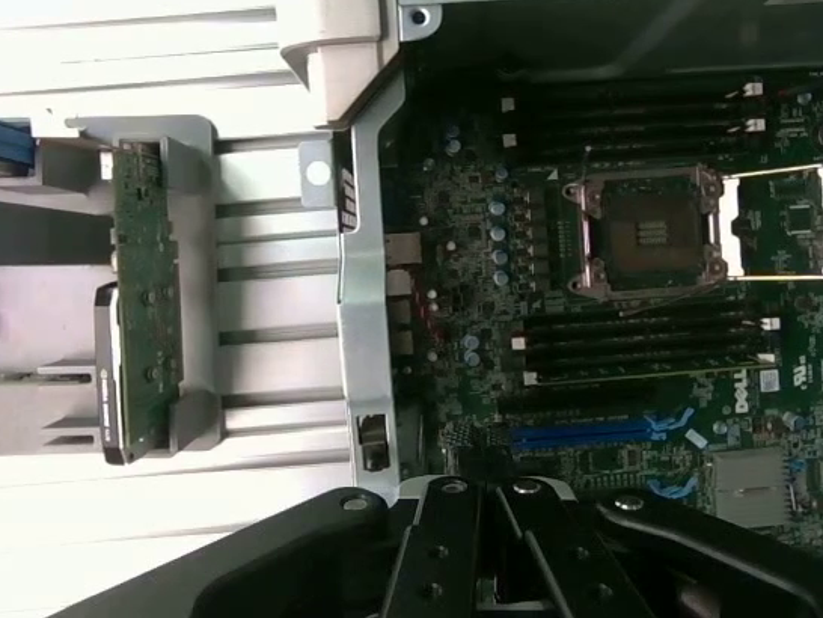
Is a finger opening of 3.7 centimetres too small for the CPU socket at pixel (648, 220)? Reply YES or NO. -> YES
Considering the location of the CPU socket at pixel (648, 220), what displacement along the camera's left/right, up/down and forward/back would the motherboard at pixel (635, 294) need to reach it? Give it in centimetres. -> right: 0.8 centimetres, then up: 4.4 centimetres, then back: 0.0 centimetres
